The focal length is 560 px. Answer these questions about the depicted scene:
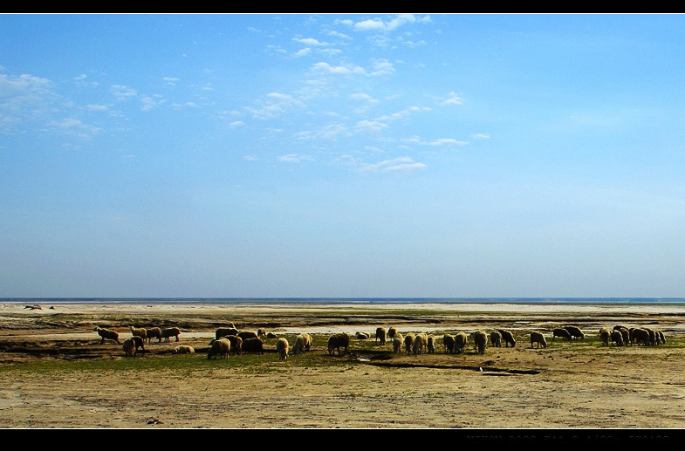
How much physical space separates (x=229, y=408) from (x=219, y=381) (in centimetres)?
522

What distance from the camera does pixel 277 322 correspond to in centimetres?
6141

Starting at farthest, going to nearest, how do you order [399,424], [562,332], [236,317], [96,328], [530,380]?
[236,317]
[96,328]
[562,332]
[530,380]
[399,424]

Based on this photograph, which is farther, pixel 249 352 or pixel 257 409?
pixel 249 352

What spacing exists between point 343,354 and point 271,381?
8.66 m

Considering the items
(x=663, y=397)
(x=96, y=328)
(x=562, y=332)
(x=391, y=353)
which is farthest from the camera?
(x=96, y=328)

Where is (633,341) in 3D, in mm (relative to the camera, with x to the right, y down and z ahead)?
(18505, 7369, 35719)

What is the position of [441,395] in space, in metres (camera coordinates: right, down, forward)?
(2.66, 4.58, 15.16)

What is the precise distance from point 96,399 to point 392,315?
66889mm

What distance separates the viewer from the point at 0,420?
39.7ft

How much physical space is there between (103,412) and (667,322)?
6783 centimetres

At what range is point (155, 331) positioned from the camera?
114ft

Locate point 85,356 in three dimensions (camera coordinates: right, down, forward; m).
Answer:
(-12.40, 6.33, 27.19)

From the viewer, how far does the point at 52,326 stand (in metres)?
47.1

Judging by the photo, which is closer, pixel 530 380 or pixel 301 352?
pixel 530 380

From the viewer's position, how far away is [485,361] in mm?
23500

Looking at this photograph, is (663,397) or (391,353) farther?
(391,353)

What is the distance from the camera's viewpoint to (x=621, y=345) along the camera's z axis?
31.5m

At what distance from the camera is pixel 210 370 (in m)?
21.3

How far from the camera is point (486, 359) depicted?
2416cm

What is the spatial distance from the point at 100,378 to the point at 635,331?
28.6 meters

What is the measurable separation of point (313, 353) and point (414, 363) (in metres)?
5.86

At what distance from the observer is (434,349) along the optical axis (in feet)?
94.8
